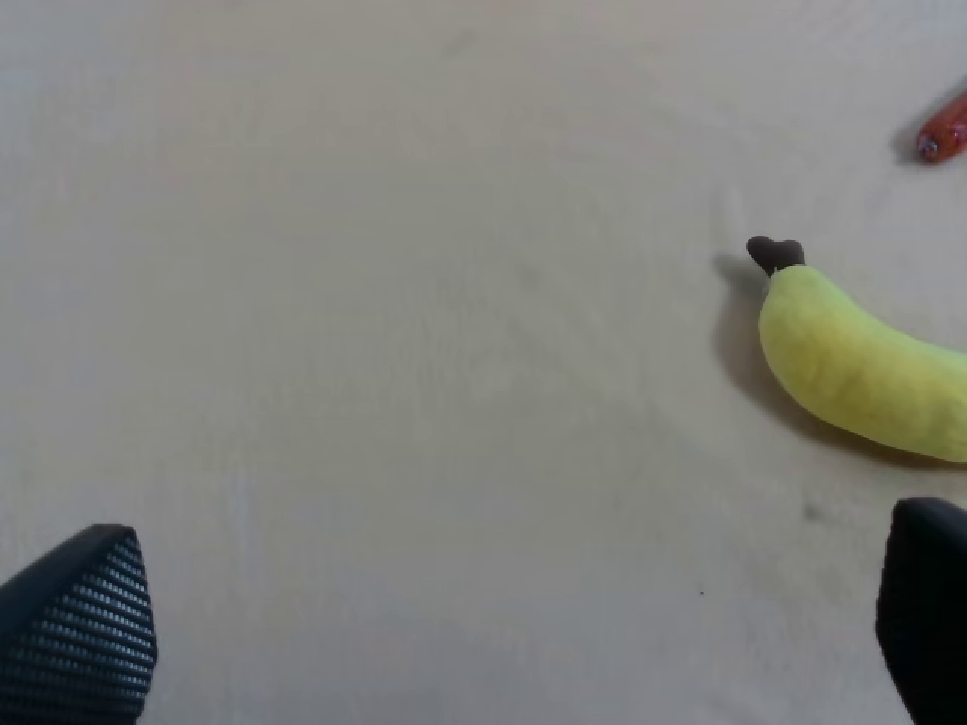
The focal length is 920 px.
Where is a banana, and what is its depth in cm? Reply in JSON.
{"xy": [861, 363], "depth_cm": 39.3}
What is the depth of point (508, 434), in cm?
41.5
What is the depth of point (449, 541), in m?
0.384
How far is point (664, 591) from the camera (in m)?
0.376
